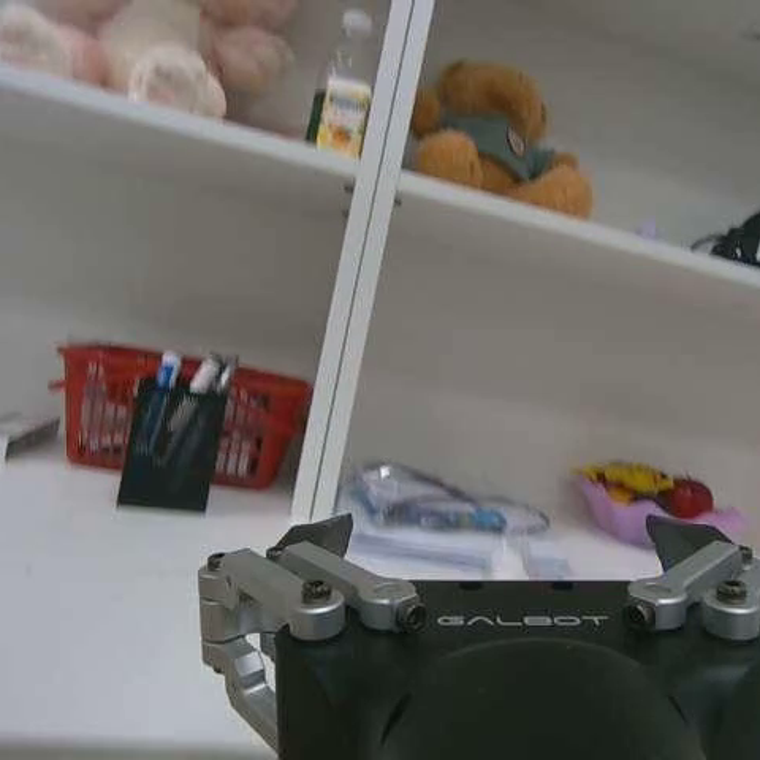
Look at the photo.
the holder @ (171, 444) real-world length: 4.1 inches
